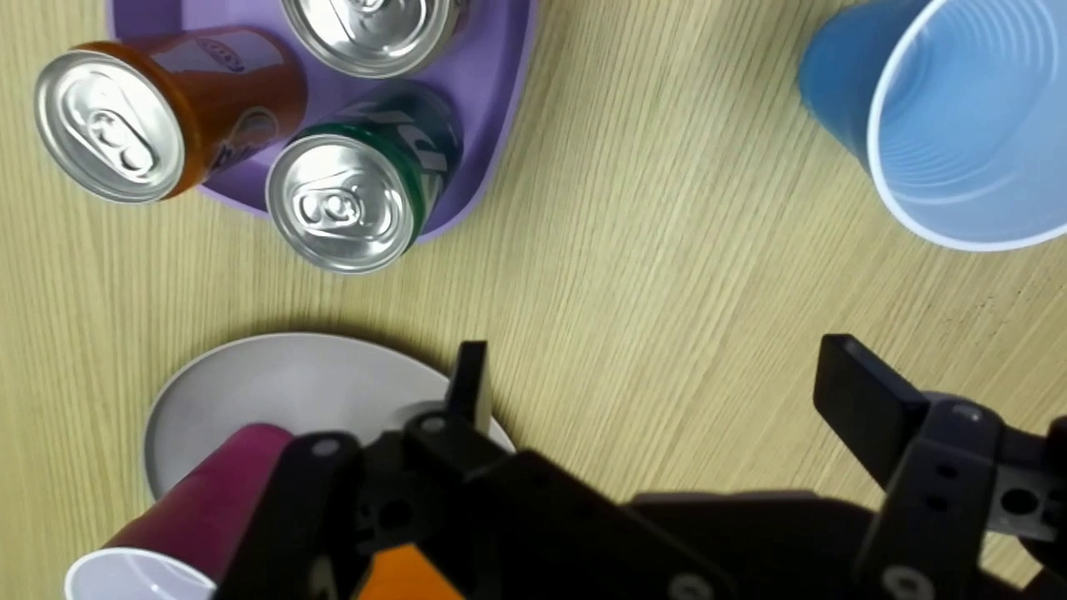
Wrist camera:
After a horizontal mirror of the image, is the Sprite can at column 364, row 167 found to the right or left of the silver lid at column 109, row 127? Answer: left
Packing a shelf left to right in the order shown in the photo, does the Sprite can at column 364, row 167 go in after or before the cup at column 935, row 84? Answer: before
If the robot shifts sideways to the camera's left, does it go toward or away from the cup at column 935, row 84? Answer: away from
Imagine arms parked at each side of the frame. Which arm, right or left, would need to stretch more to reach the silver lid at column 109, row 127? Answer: right
